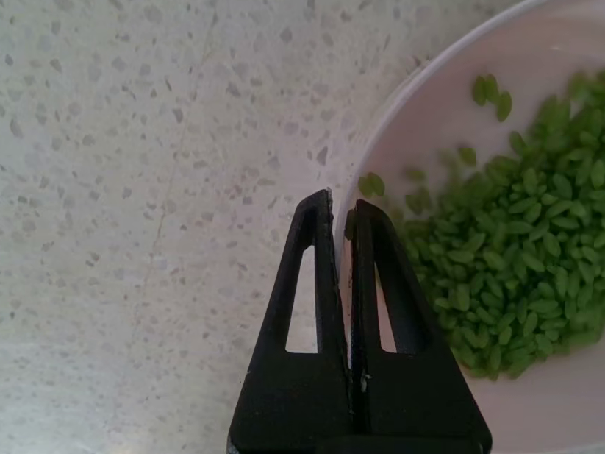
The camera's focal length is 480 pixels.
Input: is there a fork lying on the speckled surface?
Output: no, there's no fork on it.
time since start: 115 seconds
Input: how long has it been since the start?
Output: it's been 115 seconds since the start.
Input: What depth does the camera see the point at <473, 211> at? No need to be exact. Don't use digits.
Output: six inches
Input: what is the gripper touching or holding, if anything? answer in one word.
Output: bowl
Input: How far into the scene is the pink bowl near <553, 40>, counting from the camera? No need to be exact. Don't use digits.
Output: five inches
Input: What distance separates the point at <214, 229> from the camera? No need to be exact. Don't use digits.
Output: six inches
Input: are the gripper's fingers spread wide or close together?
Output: they're close together.
